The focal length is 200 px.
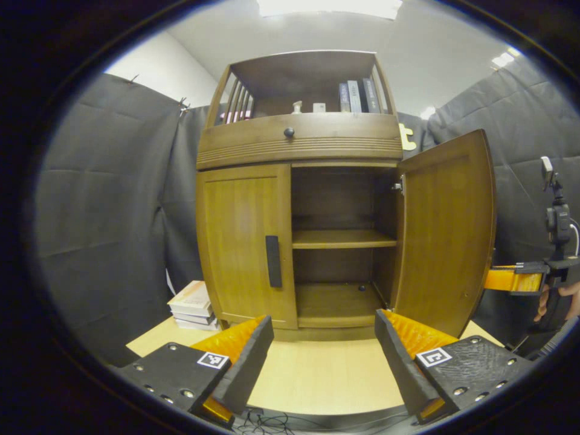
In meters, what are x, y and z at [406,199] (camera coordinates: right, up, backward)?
(0.280, 0.052, -0.401)

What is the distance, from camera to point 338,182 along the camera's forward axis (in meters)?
0.836

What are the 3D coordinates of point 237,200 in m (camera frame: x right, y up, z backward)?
(-0.148, 0.052, -0.527)

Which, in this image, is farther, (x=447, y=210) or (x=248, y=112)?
(x=248, y=112)

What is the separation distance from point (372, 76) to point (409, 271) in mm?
837

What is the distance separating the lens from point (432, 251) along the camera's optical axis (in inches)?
11.46

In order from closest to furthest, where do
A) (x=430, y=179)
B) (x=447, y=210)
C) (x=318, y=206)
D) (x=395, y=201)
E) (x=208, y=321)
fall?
1. (x=447, y=210)
2. (x=430, y=179)
3. (x=395, y=201)
4. (x=208, y=321)
5. (x=318, y=206)

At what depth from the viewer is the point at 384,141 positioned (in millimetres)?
437

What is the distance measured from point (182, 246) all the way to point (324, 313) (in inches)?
38.30

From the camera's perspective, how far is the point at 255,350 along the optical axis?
99 millimetres

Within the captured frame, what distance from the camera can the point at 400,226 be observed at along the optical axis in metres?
0.432

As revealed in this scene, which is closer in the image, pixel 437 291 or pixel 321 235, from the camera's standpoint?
pixel 437 291

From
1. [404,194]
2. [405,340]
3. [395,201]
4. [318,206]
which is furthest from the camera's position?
[318,206]

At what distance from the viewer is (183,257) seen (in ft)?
3.581

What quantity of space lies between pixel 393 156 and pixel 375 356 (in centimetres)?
69.5

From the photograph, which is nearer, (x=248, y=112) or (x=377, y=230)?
(x=377, y=230)

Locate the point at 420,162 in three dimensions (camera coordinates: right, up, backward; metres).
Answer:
(0.266, 0.134, -0.318)

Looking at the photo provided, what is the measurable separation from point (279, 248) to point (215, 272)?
0.243 m

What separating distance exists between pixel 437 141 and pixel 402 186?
1.129m

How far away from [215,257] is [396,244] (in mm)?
530

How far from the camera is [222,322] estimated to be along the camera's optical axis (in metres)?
0.596

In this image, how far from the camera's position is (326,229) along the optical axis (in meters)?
0.839

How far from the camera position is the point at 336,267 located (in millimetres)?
869
